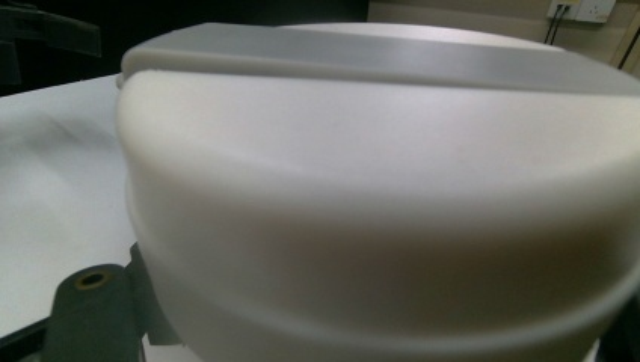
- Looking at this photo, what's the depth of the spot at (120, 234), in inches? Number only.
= 7.5
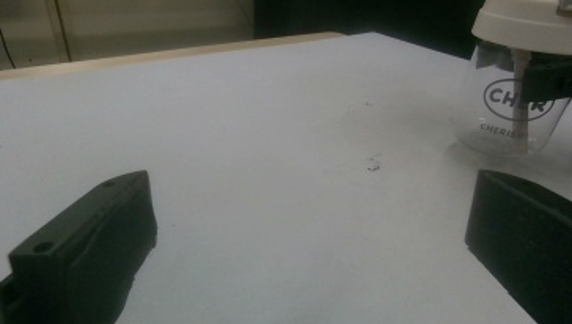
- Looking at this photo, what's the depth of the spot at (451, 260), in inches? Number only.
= 7.9
